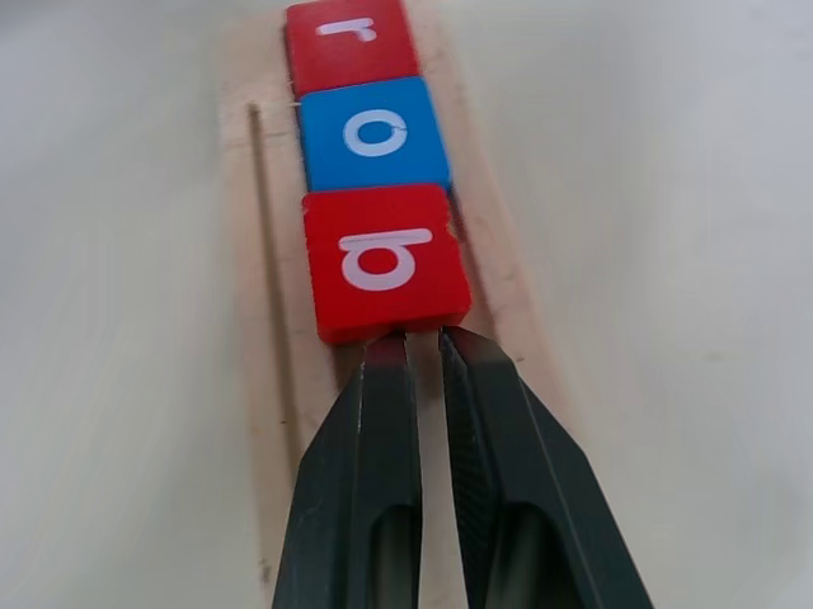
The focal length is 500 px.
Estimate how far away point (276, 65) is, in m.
0.130
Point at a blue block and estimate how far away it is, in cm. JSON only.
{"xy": [371, 133], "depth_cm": 11.3}
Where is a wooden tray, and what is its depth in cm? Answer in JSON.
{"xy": [295, 373], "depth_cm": 10.0}
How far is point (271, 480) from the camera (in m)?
0.095
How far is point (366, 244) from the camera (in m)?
0.101
